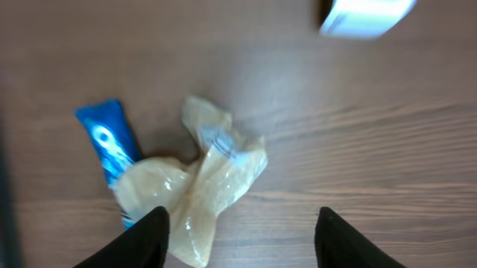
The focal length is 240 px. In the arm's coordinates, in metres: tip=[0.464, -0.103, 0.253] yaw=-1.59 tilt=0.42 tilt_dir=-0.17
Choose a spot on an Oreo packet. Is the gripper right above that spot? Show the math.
Oreo packet: at (101, 117)
Where the gripper would land: (227, 155)
Offset right in the image ≈ -0.159 m
Offset up in the image ≈ 0.044 m
Image right, in the arm's axes = (cos(yaw), sin(yaw)) = (cos(-1.59), sin(-1.59)) = (-0.019, -1.000)
Image up, in the arm's axes = (-sin(yaw), cos(yaw)) = (1.000, -0.019)
Move = offset right · image right + offset up · image up = -0.159 · (-0.019, -1.000) + 0.044 · (1.000, -0.019) = (0.047, 0.158) m
New position = tip + move = (0.464, -0.103) + (0.047, 0.158) = (0.511, 0.055) m
Distance to move = √(0.047² + 0.158²) = 0.165 m
Lined up (within 0.02 m)? 0.165 ≥ 0.02, so no
